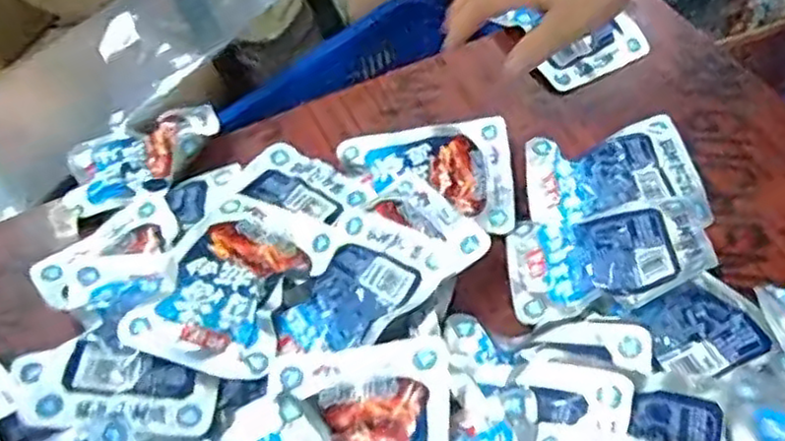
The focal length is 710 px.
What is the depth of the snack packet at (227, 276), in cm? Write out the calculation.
Endpoints: (271, 204), (181, 365)
Real size ≈ 11.7 cm
Size in pixels = √((271 - 181)² + (365 - 204)²) = 184 px
Distance = focal length · real size / size in pixels = 710 · 11.7 / 184 = 45.1 cm
